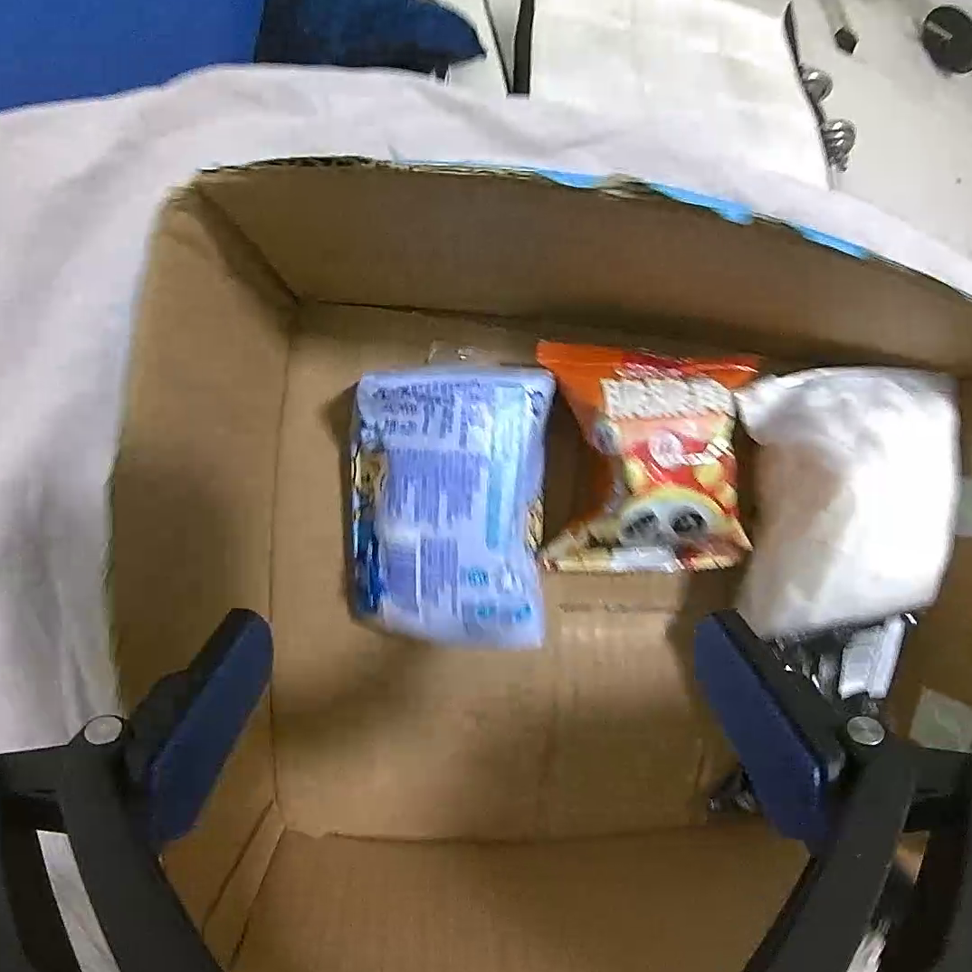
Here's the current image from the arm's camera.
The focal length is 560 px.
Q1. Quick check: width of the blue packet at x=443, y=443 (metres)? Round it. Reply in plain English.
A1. The blue packet at x=443, y=443 measures 0.07 m across.

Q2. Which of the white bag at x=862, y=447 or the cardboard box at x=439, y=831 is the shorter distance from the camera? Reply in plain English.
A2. Of the white bag at x=862, y=447 and the cardboard box at x=439, y=831, the camera is closer to the white bag.

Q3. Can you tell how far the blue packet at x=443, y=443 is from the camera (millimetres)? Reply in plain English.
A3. Seen from the camera, the blue packet at x=443, y=443 lies at a depth of 174 mm.

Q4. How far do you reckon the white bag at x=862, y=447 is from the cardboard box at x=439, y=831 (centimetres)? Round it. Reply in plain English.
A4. The white bag at x=862, y=447 and the cardboard box at x=439, y=831 are 24 cm apart.

